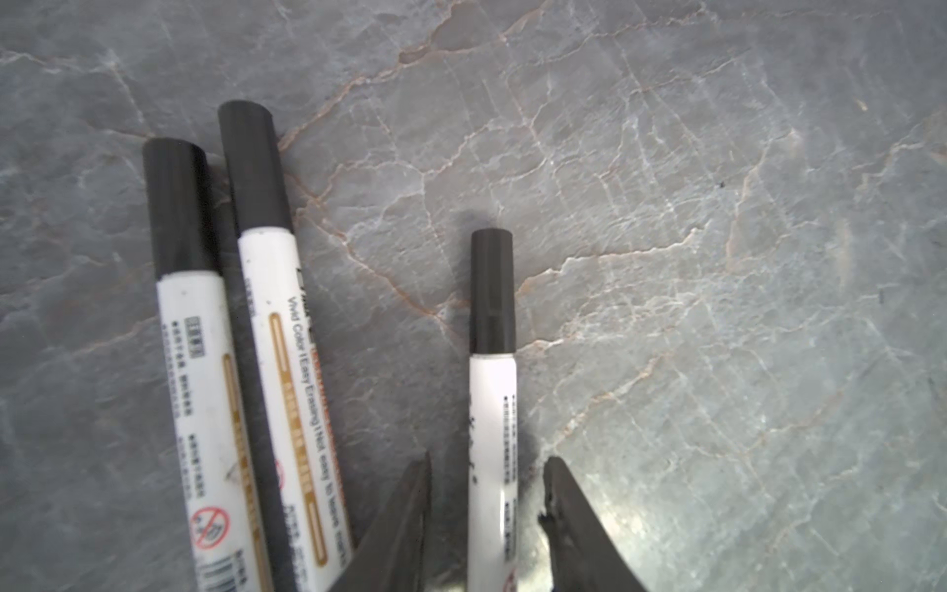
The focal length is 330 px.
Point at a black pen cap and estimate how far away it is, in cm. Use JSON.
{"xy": [248, 134], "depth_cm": 9.1}
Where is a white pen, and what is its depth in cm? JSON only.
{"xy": [228, 543], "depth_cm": 8.0}
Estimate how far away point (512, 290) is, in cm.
10.0
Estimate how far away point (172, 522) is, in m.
0.089
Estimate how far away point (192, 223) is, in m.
0.087
